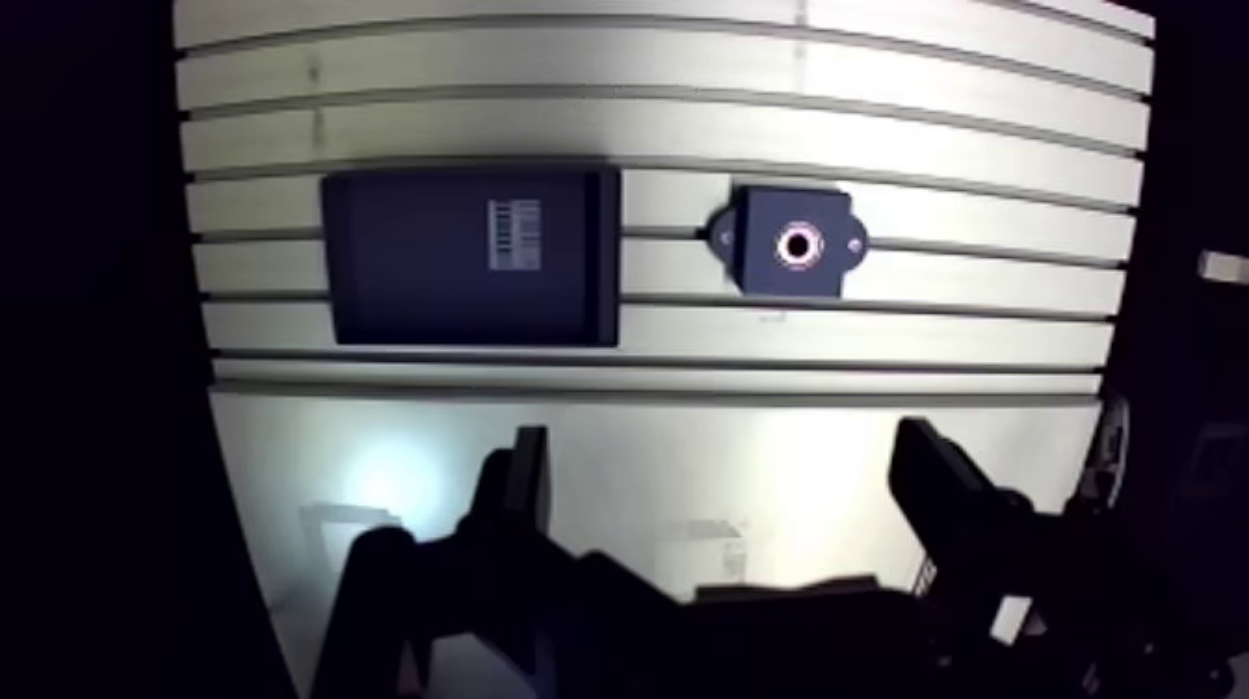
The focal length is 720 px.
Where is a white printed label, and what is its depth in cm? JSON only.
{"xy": [513, 214], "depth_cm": 49.1}
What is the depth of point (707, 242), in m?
0.504
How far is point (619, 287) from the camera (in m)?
0.492
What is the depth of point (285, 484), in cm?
57.4
